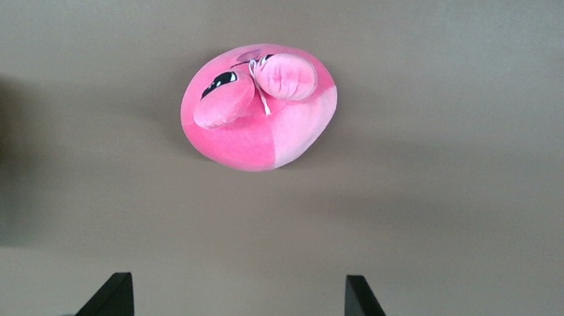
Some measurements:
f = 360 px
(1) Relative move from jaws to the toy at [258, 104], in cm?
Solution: right: 0.4 / up: 8.3 / forward: 18.7
